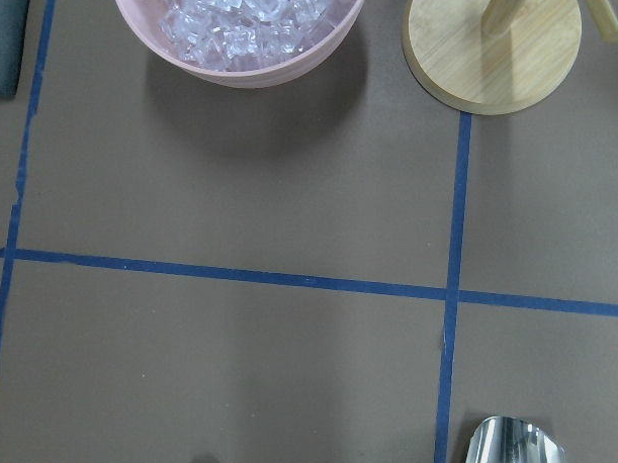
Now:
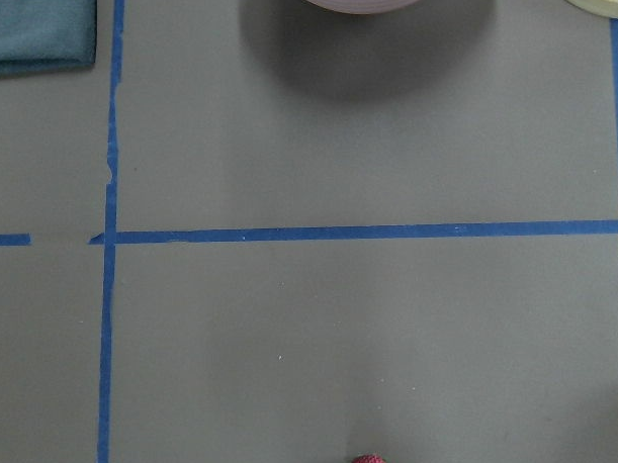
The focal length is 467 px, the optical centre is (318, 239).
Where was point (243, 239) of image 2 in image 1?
[124, 267]
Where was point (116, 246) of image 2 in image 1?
[14, 261]
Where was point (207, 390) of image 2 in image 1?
[77, 398]
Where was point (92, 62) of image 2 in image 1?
[13, 94]
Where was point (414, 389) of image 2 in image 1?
[253, 416]
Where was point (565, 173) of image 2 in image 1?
[405, 242]
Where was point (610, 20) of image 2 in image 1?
[461, 113]
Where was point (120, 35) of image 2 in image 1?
[41, 73]
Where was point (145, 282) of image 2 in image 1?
[35, 296]
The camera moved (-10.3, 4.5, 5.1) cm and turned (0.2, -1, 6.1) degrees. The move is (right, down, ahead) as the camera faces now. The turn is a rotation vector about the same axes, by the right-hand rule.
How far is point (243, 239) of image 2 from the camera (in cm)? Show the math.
Match in image 1: (124, 267)
Lens distortion: small
Without the rotation = (124, 267) rotated by (-0.2, 1, -6.1) degrees = (138, 288)
Shift in x = 138 - 243 = -105 px
Pixels from centre = 138 - 318 = -180 px
Depth = (focal length * move right - pixels from centre * move ahead) / shift = (467 * (-10.3) - (-180) * 5.1) / (-105) = (-4810.1 - (-918)) / (-105) = -3892.1 / (-105) = 37.1 cm
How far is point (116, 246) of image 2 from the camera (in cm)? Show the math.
Match in image 1: (14, 261)
Lens distortion: small
Without the rotation = (14, 261) rotated by (-0.2, 1, -6.1) degrees = (29, 294)
Shift in x = 29 - 116 = -87 px
Pixels from centre = 29 - 318 = -289 px
Depth = (focal length * move right - pixels from centre * move ahead) / shift = (467 * (-10.3) - (-289) * 5.1) / (-87) = (-4810.1 - (-1473.9)) / (-87) = -3336.2 / (-87) = 38.3 cm
